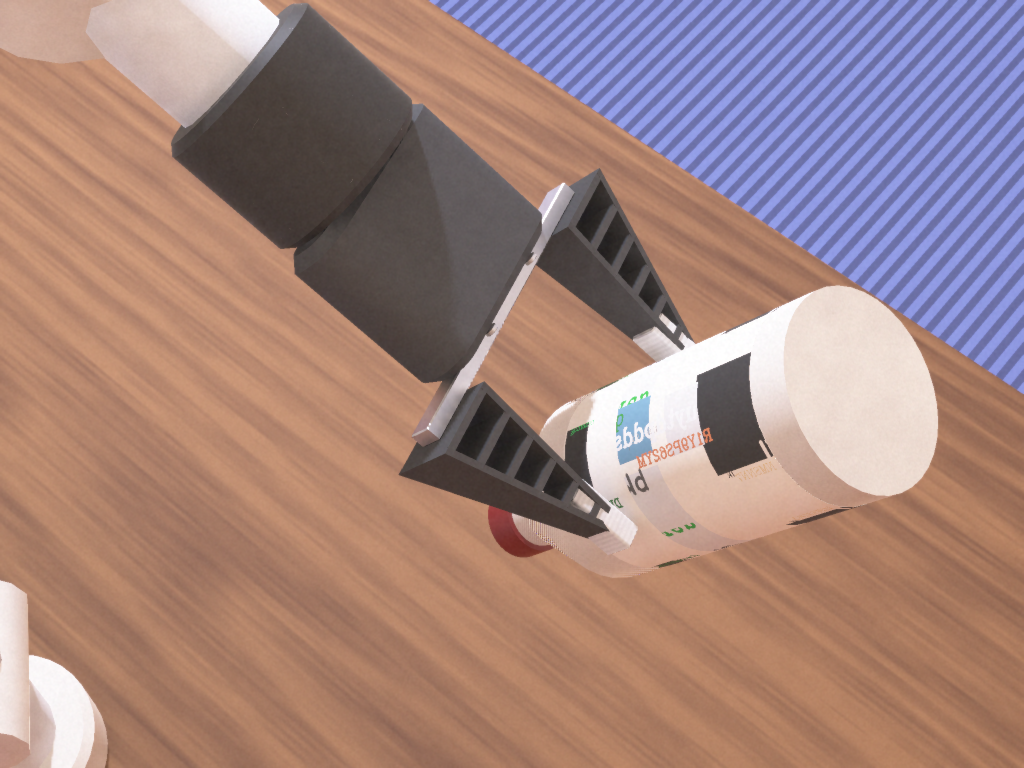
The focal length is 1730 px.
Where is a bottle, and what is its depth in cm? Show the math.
Pixel: (745, 434)
Opposite edges: (678, 353), (739, 543)
Size in pixels = √((739 − 678)² + (543 − 353)²) = 200 px
Real size ≈ 6.7 cm
Distance from the camera = focal length × real size / size in pixels = 1730 × 6.7 / 200 = 58.0 cm
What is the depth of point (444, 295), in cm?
55.8
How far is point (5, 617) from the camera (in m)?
0.69
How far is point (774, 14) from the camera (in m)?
2.07
